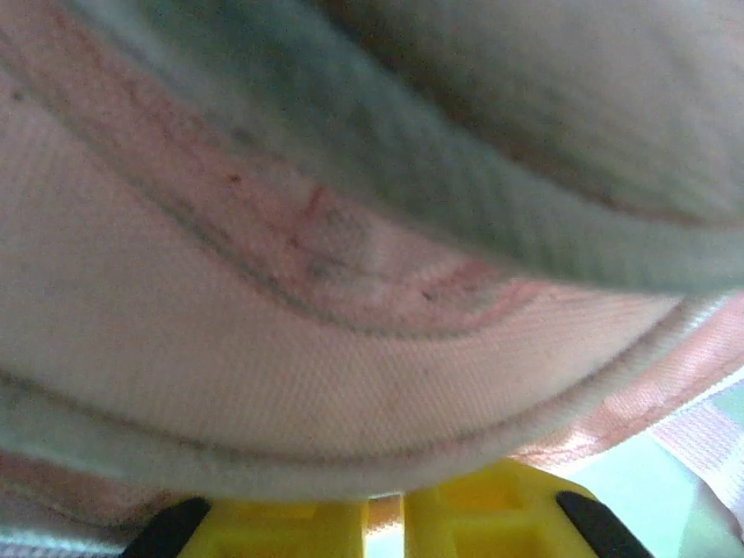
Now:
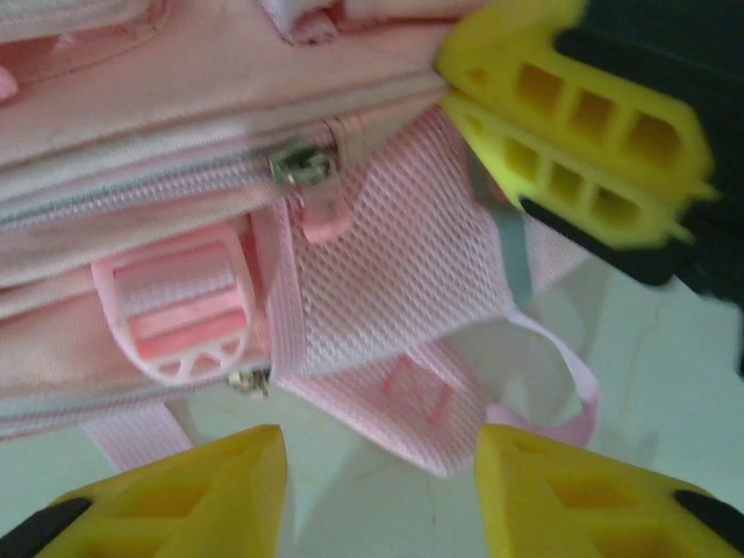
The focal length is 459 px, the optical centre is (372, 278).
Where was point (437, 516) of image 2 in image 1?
out of view
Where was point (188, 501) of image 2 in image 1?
on the gripper
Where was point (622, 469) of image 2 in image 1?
on the gripper
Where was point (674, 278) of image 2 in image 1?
moved
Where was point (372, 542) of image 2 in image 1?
out of view
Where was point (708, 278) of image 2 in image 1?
moved
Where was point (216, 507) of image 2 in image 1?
on the gripper
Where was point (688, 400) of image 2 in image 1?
out of view
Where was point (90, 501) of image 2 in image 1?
on the gripper
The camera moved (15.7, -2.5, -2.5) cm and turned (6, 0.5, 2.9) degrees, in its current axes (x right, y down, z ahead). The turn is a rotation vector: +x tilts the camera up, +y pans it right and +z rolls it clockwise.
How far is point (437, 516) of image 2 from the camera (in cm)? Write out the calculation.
Match in image 1: out of view, so can't triangulate
Depth by eye: about 21.1 cm
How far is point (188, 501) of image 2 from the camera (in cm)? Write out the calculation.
Match in image 1: it moves with the camera, so can't triangulate
Depth by eye: about 7.2 cm
